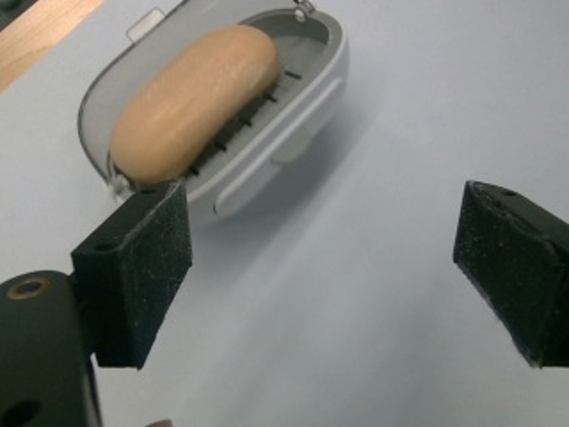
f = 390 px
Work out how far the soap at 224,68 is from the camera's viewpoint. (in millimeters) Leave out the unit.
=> 165
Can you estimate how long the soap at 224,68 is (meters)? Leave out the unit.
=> 0.087
